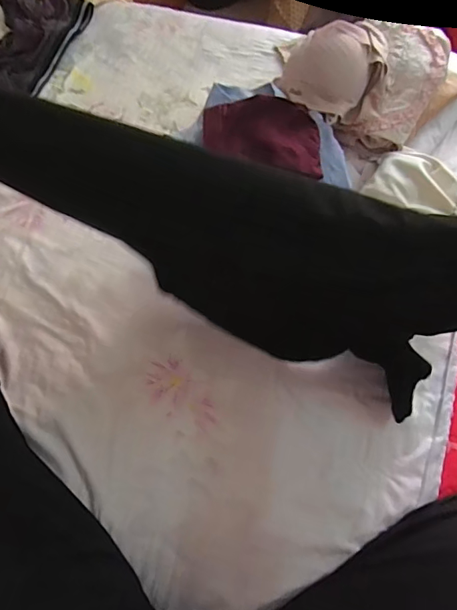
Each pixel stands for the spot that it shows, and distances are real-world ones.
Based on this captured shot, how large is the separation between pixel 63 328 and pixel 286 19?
56.40 inches

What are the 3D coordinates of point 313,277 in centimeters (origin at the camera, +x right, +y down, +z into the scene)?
(11.1, -3.6, 56.2)

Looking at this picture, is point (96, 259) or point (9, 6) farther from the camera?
point (9, 6)

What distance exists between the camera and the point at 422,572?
504mm

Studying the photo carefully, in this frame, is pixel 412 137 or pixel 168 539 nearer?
pixel 168 539

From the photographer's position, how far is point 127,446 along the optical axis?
21.42 inches

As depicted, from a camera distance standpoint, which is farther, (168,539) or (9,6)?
(9,6)

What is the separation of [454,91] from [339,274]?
1.510 ft

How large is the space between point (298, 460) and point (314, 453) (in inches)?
0.86

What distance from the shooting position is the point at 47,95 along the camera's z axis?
2.583ft

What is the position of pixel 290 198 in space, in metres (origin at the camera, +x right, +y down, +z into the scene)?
(0.078, -0.134, 0.545)

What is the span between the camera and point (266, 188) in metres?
0.549

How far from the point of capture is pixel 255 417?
1.885 feet

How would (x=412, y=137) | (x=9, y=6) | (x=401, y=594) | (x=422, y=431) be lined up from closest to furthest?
1. (x=401, y=594)
2. (x=422, y=431)
3. (x=412, y=137)
4. (x=9, y=6)

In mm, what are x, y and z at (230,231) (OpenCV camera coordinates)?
(3, -99, 579)

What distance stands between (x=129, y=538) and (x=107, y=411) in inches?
5.94

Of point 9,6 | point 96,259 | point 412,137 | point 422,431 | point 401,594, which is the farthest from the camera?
point 9,6

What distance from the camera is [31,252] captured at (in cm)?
65.4

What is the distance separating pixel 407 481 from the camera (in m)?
0.555

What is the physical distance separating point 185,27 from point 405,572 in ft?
3.261

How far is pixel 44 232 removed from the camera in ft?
2.196

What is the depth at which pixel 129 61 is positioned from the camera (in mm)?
831

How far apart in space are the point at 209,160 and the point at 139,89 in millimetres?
370
